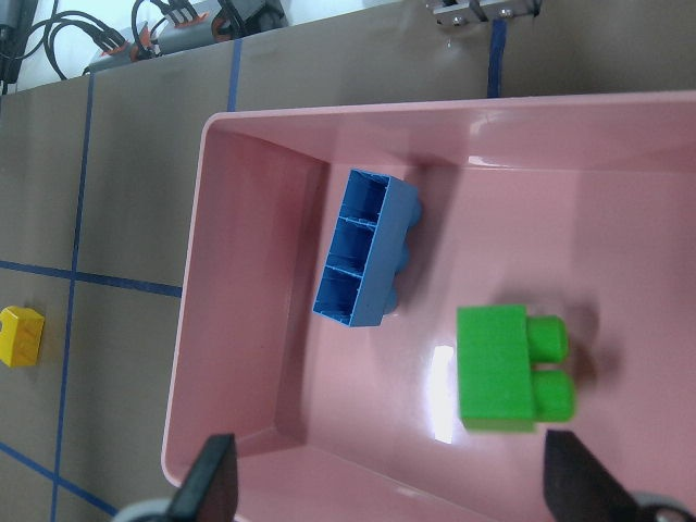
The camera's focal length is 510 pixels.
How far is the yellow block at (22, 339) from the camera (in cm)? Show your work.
Physical size ≈ 7.1 cm
Edge pixels: (22, 308), (22, 365)
Size in the image = 365 - 308 = 57 px
Distance = focal length × physical size / size in the image = 510 × 7.1 / 57 = 63.5 cm
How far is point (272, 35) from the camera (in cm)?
44.3
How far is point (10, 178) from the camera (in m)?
0.695
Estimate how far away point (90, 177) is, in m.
0.586
